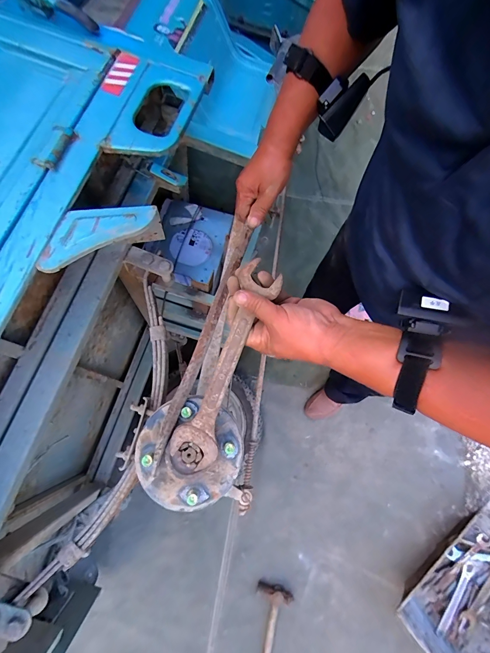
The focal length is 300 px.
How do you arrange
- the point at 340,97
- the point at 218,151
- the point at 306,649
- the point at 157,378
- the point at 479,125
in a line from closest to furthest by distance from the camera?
the point at 479,125
the point at 340,97
the point at 157,378
the point at 218,151
the point at 306,649

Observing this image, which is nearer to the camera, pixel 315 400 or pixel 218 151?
pixel 218 151

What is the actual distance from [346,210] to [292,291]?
1.482ft

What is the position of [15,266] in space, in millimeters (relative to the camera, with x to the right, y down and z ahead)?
(-296, -77, 389)

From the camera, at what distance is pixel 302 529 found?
41.63 inches

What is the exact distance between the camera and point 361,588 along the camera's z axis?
1010 mm

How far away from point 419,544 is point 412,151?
4.268ft

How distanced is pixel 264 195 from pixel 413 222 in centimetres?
22.1

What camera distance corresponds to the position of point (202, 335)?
416mm

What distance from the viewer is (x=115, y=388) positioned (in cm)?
102.3

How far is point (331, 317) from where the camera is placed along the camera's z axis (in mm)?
330

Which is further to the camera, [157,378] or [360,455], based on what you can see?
[360,455]

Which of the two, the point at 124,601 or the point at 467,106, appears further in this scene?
the point at 124,601

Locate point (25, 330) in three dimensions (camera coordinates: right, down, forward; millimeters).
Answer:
(-352, 6, 485)

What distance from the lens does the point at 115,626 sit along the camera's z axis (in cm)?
97.0

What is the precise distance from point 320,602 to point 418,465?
22.82 inches

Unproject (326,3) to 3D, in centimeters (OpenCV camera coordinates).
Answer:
(8.8, -35.0, 32.6)

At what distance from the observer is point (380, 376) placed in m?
0.295

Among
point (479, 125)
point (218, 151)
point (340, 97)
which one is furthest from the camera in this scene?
point (218, 151)

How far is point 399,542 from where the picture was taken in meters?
1.049

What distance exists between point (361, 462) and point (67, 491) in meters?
0.970

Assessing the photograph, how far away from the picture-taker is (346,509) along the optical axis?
1.079m

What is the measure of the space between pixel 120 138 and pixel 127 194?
4.85 inches
